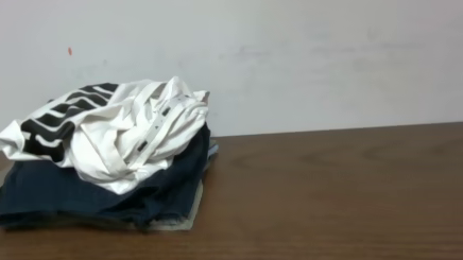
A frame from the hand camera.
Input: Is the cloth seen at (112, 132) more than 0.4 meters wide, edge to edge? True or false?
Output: False.
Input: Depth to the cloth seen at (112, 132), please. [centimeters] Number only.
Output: 38.1
